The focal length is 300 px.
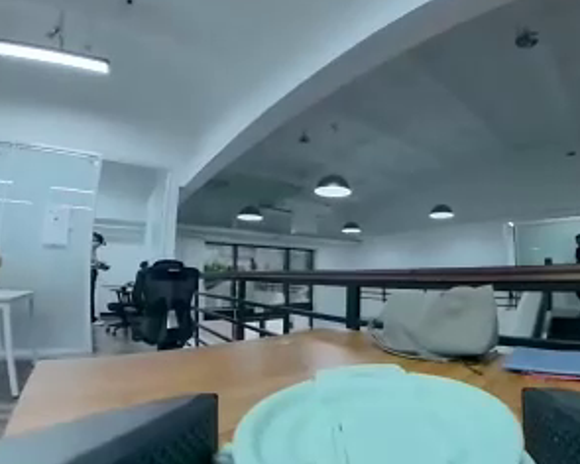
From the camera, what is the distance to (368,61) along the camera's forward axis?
1488mm

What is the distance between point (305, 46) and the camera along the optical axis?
1.836m

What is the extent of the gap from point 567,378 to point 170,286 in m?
2.818

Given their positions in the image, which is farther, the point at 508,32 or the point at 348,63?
the point at 508,32

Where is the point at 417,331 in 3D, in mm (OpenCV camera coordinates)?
(316, 257, 680)

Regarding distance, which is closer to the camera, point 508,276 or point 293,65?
point 508,276

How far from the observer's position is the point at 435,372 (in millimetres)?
555

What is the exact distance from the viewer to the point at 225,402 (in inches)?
19.60

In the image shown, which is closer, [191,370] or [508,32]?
[191,370]

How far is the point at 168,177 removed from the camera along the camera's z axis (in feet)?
13.176

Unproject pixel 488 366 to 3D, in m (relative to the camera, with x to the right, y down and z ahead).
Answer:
(0.435, 0.313, 0.530)

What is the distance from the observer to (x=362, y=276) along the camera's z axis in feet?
3.994

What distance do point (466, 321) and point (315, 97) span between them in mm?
1741

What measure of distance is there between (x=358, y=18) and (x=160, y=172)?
3541 millimetres

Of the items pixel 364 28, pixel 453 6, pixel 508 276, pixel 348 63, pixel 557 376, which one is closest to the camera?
pixel 557 376

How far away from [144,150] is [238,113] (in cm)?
183.9

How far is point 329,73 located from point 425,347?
5.208ft

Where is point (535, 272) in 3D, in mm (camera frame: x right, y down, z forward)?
(651, 106, 611)

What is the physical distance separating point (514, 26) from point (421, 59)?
105.4 centimetres

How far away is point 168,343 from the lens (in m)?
2.556

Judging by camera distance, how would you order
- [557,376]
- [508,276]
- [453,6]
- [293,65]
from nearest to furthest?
1. [557,376]
2. [508,276]
3. [453,6]
4. [293,65]

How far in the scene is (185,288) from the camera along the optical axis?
9.030 ft

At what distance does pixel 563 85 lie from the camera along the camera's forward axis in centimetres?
244.8
